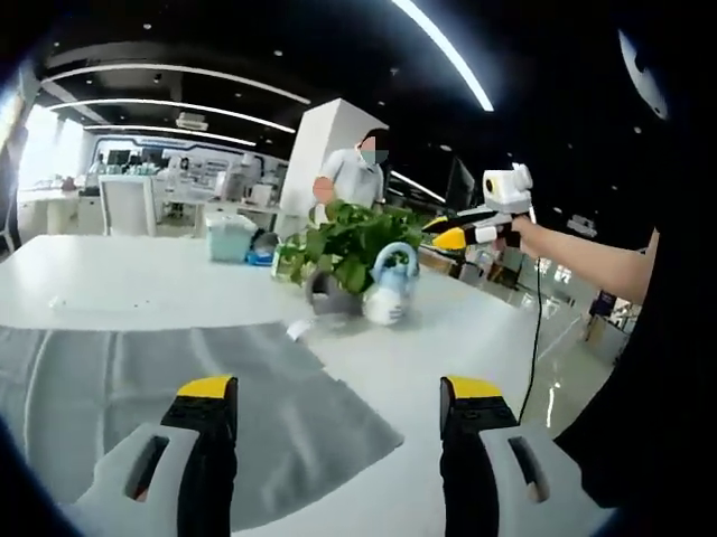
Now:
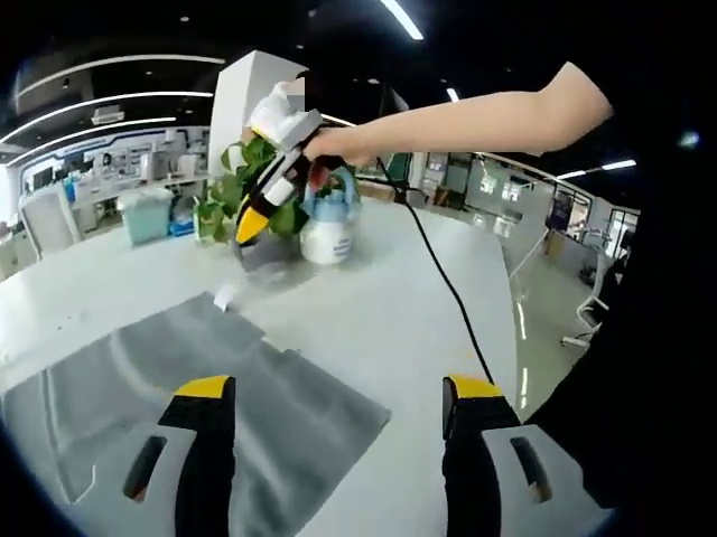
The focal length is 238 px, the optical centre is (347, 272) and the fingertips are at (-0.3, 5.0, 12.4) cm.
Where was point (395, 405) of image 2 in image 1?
[411, 434]
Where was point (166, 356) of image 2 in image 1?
[244, 361]
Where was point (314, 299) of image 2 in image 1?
[368, 348]
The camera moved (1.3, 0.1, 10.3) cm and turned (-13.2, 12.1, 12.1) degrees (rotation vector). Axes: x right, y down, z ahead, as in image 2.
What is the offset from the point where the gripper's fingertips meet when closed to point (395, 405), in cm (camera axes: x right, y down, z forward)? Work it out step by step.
Match in image 1: (411, 434)
Lens distortion: too large to triangulate
Estimated depth ≈ 21.9 cm
Right of the camera ≈ 5.1 cm
Down from the camera ≈ 14.1 cm
From the fingertips = (right, down, depth) − fingertips = (5.1, 14.1, 21.9) − (-0.3, 5.0, 12.4) = (5.4, 9.1, 9.5) cm
Between the fingers? no
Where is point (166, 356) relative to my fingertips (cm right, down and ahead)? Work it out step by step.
Match in image 1: (244, 361)
Lens distortion: too large to triangulate
Estimated depth ≈ 21.6 cm
Right of the camera ≈ -22.3 cm
Down from the camera ≈ 10.4 cm
From the fingertips = (right, down, depth) − fingertips = (-22.3, 10.4, 21.6) − (-0.3, 5.0, 12.4) = (-22.0, 5.4, 9.2) cm
Between the fingers? no
